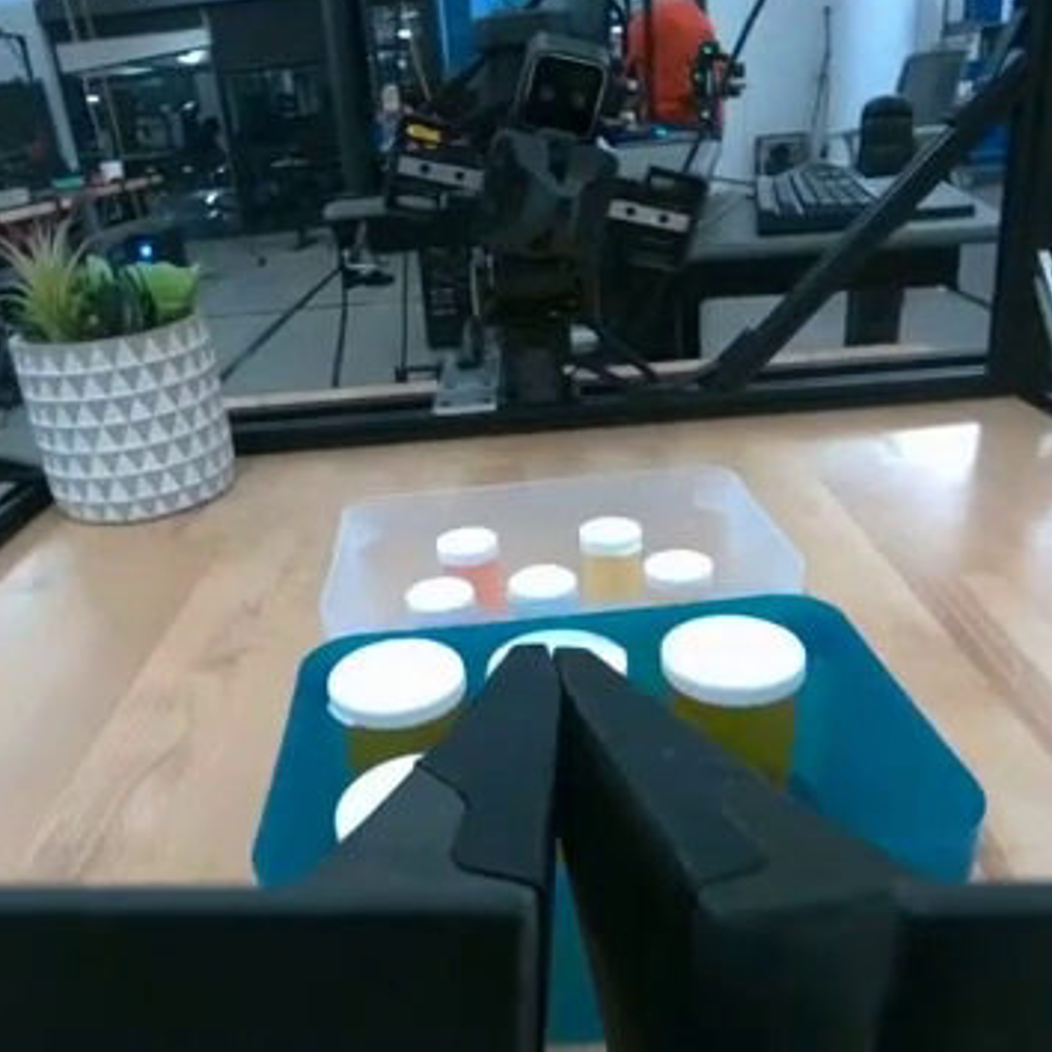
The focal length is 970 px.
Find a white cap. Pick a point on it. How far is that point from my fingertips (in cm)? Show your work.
Where the fingertips would meet: pixel (557, 694), depth ≈ 11.0 cm
White cap: pixel (729, 655), depth ≈ 30.3 cm
Ahead = object depth − fingertip depth = 30.3 − 11.0 = 19.3 cm
Right of the fingertips ≈ 7.2 cm
Down from the fingertips ≈ 2.2 cm
Total distance = √(ahead² + right² + down²) = √(19.3² + 7.2² + 2.2²) = 20.7 cm
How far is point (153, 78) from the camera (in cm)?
502.5
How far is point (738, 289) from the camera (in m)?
1.089
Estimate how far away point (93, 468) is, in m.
0.634
